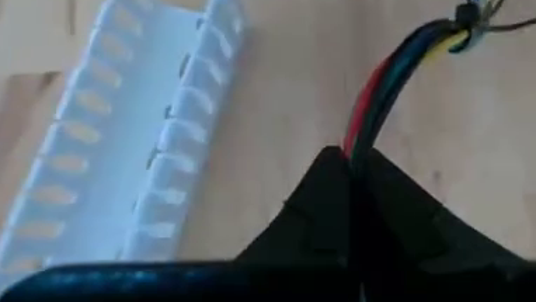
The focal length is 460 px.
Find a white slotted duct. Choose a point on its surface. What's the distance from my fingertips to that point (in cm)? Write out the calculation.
Where the fingertips would meet: at (359, 175), depth ≈ 10.9 cm
White slotted duct: at (100, 208), depth ≈ 21.2 cm
Forward = object depth - fingertip depth = 21.2 - 10.9 = 10.3 cm
Right of the fingertips ≈ -11.1 cm
Down from the fingertips ≈ 3.4 cm
Distance = √(forward² + right² + down²) = √(10.3² + (-11.1)² + 3.4²) = 15.5 cm
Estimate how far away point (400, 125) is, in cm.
21.7
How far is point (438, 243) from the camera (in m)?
0.06
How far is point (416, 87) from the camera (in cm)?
22.2
